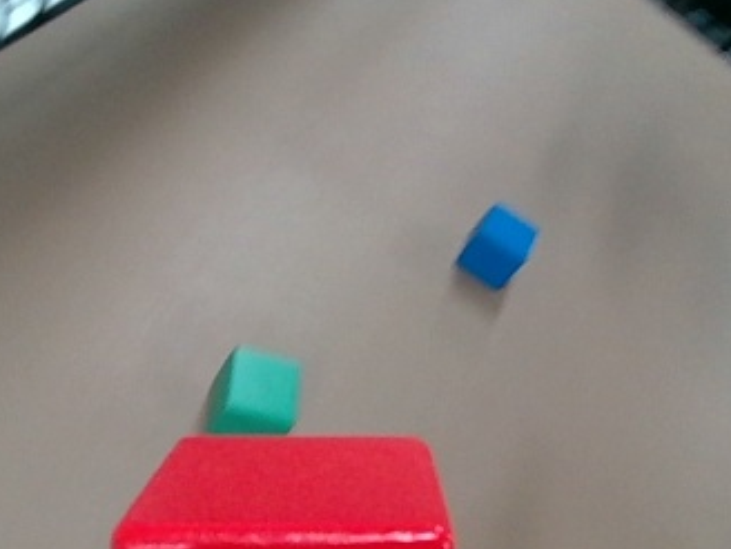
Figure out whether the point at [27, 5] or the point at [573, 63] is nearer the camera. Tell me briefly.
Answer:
Closer: the point at [27, 5]
